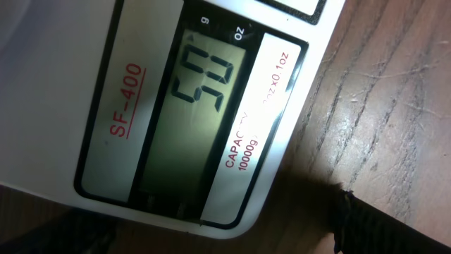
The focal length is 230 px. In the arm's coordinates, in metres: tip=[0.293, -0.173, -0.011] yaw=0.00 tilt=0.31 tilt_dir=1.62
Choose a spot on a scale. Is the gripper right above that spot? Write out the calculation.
Scale: pixel (156, 87)
Spot straight below the gripper: (224, 208)
Error right in the picture: about -0.021 m
Error up in the picture: about 0.049 m
Picture right, in the arm's axes = (cos(yaw), sin(yaw)) = (cos(0.00), sin(0.00)) = (1.000, 0.000)
Picture up, in the arm's axes = (-sin(yaw), cos(yaw)) = (0.000, 1.000)
Move = error right * picture right + error up * picture up = -0.021 * (1.000, 0.000) + 0.049 * (0.000, 1.000) = (-0.021, 0.049) m
Target = tip + move = (0.293, -0.173) + (-0.021, 0.049) = (0.272, -0.124) m
Distance to move = sqrt((-0.021)^2 + 0.049^2) = 0.053 m
Lined up (within 0.02 m)? 0.053 >= 0.02, so no
